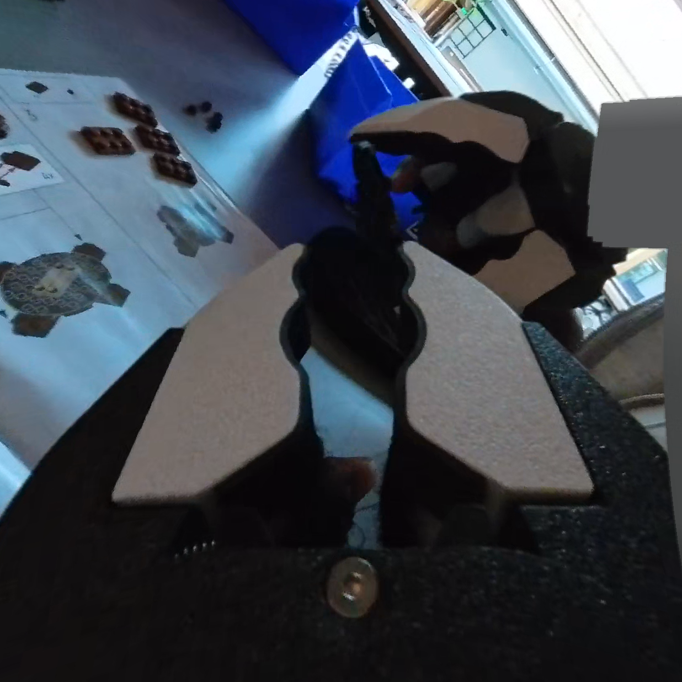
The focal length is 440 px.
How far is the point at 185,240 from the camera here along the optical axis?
0.797 feet

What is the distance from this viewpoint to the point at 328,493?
0.719 ft

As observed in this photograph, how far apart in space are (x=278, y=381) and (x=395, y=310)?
0.290 meters

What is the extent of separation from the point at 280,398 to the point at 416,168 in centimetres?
16.8

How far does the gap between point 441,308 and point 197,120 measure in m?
0.303

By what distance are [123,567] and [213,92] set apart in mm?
396

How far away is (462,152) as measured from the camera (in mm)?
183

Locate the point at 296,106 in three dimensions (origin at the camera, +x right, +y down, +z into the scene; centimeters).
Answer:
(-5.4, -28.2, 49.9)

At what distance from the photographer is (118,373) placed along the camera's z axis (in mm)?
179

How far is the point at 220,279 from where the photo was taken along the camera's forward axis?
249 millimetres

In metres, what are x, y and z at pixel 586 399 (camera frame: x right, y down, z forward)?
(0.042, 0.009, 0.078)

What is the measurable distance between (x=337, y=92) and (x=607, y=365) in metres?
0.376

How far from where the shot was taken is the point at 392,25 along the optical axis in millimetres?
1510

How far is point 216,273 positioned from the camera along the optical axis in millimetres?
249

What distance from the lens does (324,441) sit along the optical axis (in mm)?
248

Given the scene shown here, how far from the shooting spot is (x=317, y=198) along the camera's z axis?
16.00 inches

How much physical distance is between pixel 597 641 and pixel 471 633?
1.3cm

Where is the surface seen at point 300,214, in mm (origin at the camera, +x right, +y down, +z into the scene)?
(-33, -108, 362)
